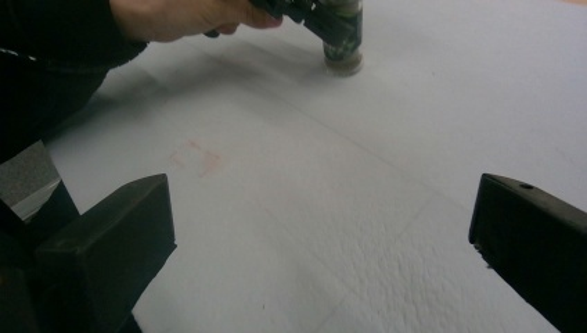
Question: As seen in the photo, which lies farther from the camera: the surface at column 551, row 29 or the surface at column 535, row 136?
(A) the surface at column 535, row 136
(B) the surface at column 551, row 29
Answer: (B) the surface at column 551, row 29

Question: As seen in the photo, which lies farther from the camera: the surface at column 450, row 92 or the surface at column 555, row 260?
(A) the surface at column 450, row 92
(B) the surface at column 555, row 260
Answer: (A) the surface at column 450, row 92

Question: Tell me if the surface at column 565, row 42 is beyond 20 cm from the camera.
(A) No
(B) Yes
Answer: (B) Yes

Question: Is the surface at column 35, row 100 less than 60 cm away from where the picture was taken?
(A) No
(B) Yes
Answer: (B) Yes

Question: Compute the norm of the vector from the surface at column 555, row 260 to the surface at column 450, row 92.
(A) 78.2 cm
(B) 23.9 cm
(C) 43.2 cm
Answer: (B) 23.9 cm

